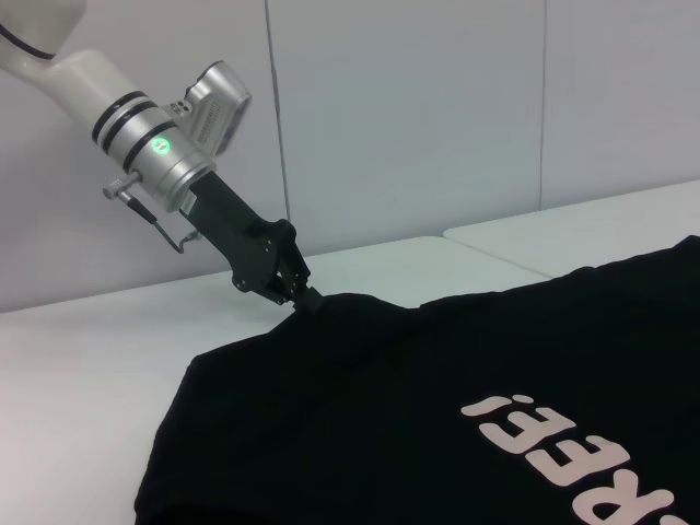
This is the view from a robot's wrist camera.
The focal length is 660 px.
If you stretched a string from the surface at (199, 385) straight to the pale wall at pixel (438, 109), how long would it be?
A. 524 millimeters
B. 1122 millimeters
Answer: A.
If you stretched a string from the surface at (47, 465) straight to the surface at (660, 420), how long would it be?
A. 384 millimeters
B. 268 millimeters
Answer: A.
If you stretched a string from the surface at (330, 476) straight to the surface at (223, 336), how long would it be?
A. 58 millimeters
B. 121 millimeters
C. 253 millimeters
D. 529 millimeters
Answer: C.
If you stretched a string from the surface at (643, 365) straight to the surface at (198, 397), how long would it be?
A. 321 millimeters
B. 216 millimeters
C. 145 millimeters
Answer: A.
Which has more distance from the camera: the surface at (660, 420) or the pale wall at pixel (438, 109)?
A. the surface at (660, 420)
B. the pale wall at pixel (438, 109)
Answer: B.
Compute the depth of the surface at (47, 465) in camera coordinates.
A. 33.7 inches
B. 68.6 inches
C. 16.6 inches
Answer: C.
